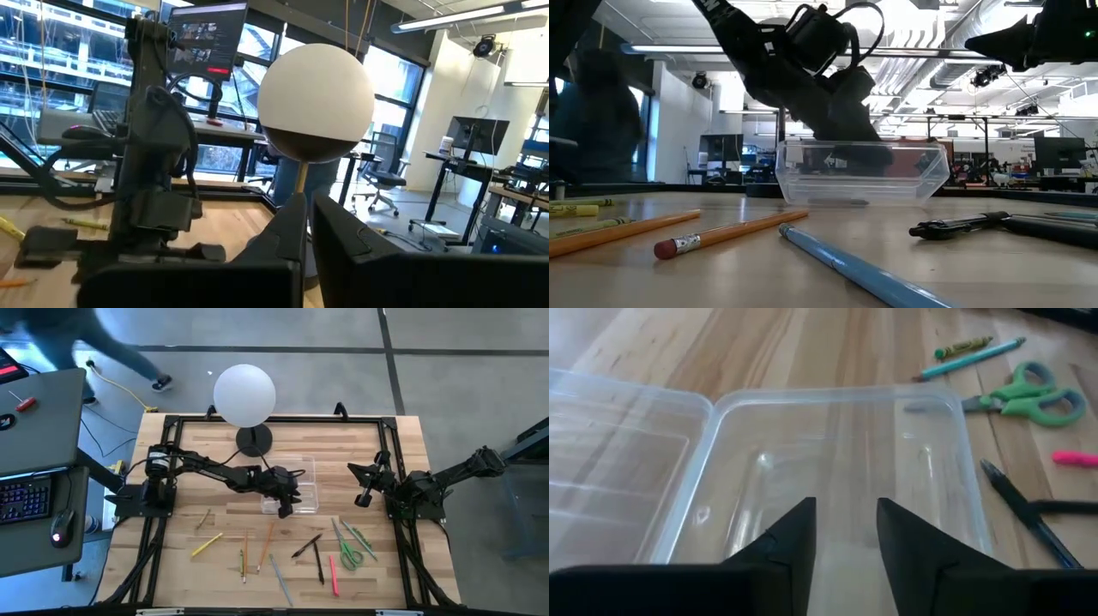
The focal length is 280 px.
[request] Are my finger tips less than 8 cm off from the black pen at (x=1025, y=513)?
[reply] no
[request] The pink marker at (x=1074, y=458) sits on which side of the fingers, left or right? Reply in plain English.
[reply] Going by the photo, right.
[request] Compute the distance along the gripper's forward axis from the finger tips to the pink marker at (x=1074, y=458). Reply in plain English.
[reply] 12.7 cm forward.
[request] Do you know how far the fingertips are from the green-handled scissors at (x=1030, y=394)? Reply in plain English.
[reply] I estimate 25.5 cm.
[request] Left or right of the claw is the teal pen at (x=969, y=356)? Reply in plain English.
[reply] Right for the teal pen at (x=969, y=356).
